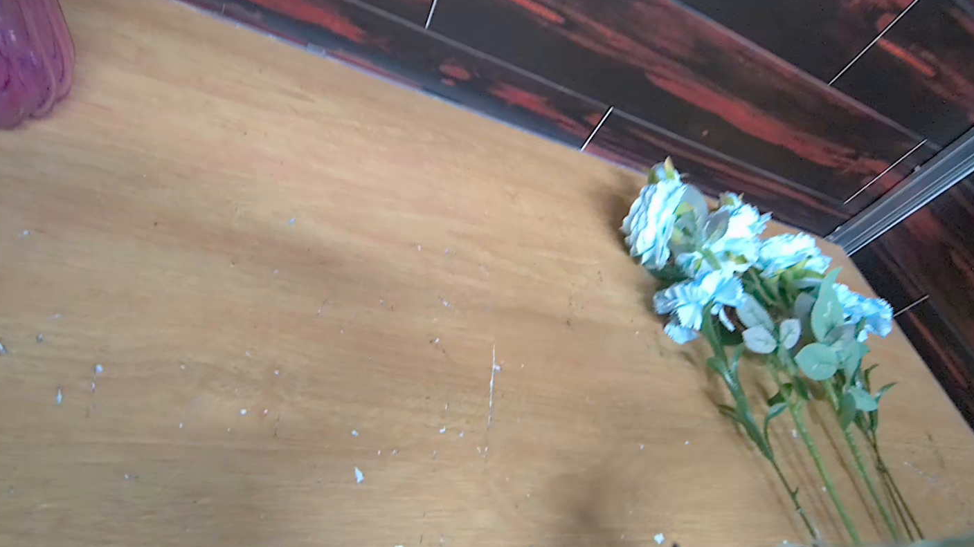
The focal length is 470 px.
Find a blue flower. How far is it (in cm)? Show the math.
Location: (696, 299)
Edges: (671, 316), (744, 292)
Apparent size = √((744 − 671)² + (316 − 292)²) = 77 px
True size ≈ 6.1 cm
Distance from the camera = focal length × true size ÷ apparent size = 470 × 6.1 ÷ 77 = 37.2 cm
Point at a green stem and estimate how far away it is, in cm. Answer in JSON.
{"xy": [798, 405], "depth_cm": 41.2}
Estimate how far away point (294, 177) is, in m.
0.33
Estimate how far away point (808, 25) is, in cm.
47.6
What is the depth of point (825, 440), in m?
0.43
